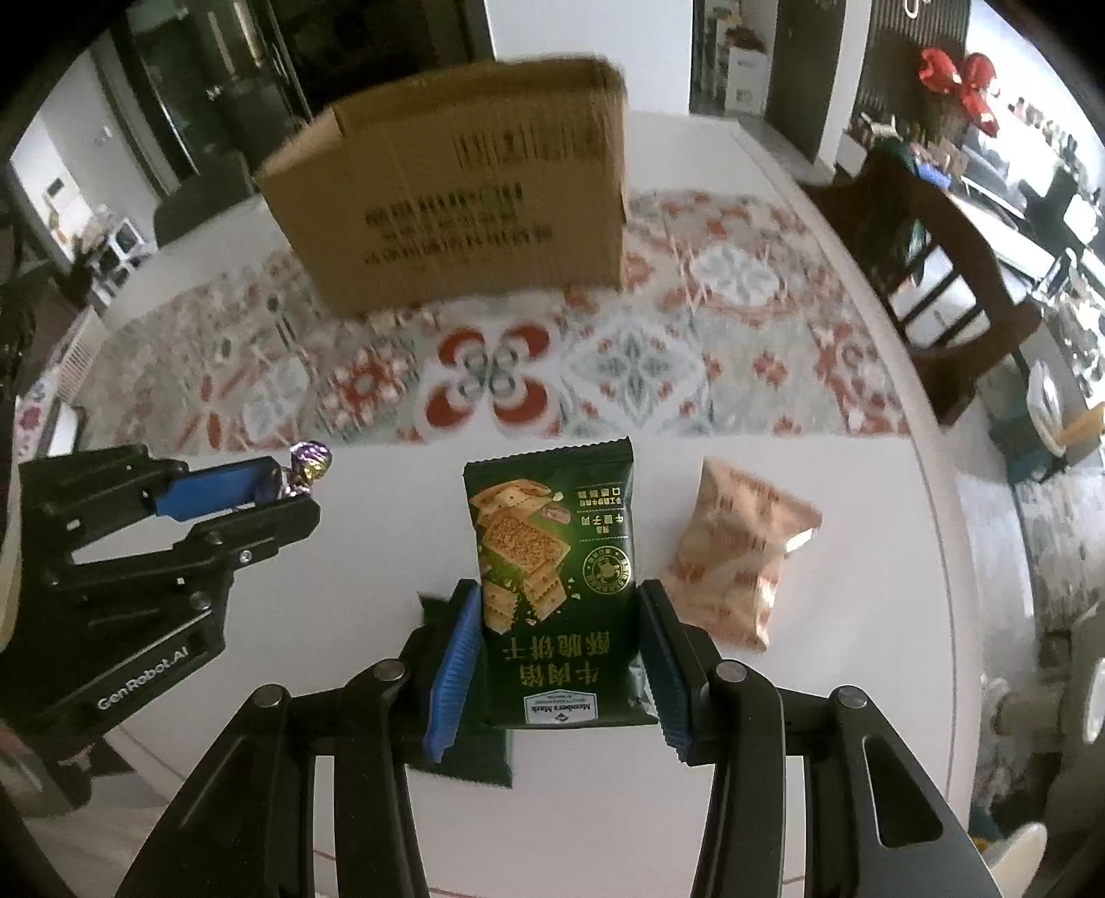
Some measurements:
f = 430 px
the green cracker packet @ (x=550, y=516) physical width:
4.0 cm.
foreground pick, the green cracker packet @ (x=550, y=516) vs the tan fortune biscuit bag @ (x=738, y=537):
The green cracker packet.
